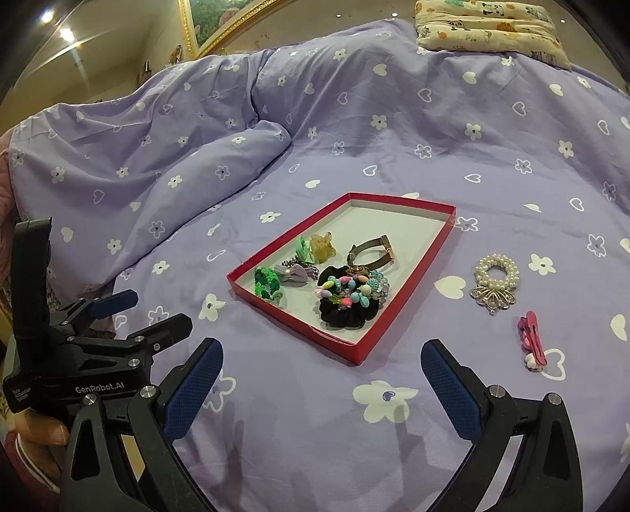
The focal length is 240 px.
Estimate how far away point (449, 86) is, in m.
0.390
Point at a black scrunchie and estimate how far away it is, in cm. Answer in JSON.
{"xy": [355, 315], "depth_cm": 22.2}
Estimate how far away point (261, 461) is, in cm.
12.1
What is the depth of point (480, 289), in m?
0.216
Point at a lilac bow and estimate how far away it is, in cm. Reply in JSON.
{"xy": [296, 272], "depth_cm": 29.5}
